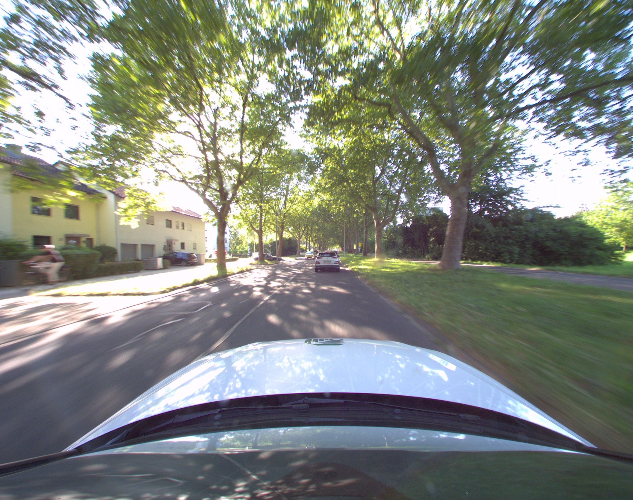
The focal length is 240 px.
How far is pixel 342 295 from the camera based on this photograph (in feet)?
26.3

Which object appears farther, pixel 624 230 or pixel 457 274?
pixel 624 230

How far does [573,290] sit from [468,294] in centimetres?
261

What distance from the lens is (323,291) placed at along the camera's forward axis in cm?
877

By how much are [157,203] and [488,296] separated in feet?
72.0

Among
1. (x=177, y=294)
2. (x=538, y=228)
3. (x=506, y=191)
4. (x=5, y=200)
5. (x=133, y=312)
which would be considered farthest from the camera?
(x=506, y=191)

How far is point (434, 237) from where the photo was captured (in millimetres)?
26355

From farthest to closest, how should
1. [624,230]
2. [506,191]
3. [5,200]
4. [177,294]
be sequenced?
[624,230] → [506,191] → [5,200] → [177,294]

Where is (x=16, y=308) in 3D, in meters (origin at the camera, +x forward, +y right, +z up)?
(6.51, -8.36, -1.62)

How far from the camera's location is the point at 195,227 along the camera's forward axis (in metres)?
35.9

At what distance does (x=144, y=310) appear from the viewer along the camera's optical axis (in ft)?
20.6

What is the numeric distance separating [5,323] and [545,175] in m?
23.2

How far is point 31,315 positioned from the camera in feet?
19.3

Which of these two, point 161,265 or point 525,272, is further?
point 161,265

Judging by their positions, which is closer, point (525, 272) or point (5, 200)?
point (525, 272)

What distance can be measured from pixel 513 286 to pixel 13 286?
21.1 m

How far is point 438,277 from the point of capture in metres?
9.92

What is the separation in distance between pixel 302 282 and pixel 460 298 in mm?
7027

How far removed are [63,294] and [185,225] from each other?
26.9 meters

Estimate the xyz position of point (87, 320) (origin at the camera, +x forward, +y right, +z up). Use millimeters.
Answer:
(5456, -5376, -1632)

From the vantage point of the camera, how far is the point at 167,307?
6661 millimetres

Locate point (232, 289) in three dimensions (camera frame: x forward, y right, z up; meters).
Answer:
(9.57, -3.58, -1.62)

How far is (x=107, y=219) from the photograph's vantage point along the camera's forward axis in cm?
2175
